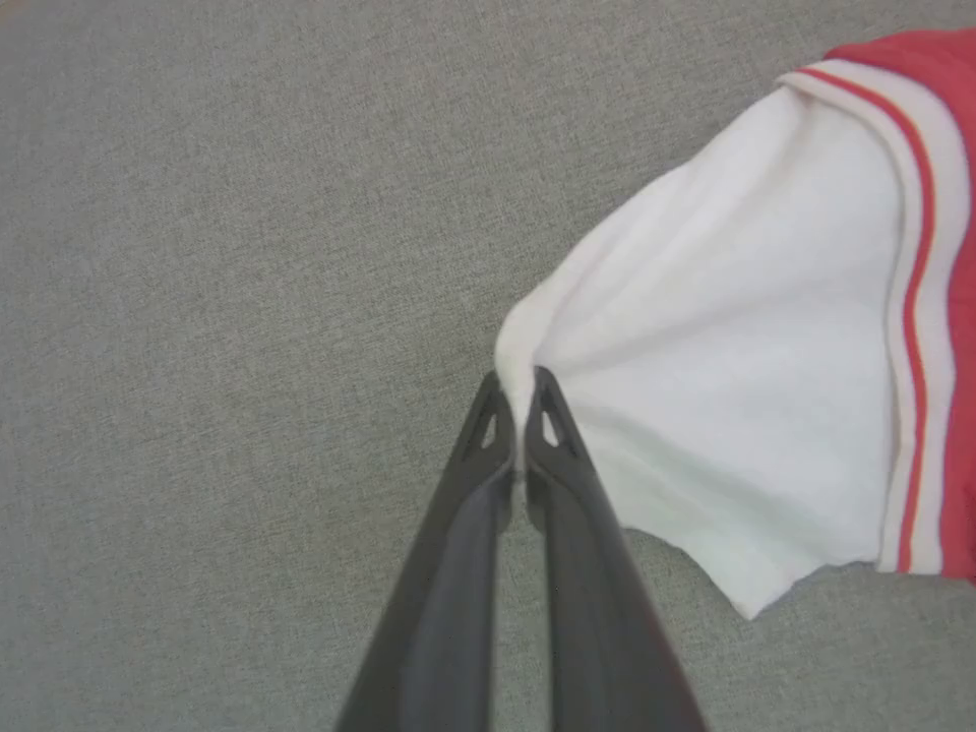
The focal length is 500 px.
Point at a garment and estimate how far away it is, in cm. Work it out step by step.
Position in the image: (839, 331)
Edges: (824, 62), (827, 563)
Size in the image = sqrt((827 - 824)^2 + (563 - 62)^2) = 501 px
Real size ≈ 15.0 cm
Depth = focal length * real size / size in the image = 500 * 15.0 / 501 = 15.0 cm
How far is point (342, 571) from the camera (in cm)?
17.9
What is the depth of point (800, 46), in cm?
16.5
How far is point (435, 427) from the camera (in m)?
0.17
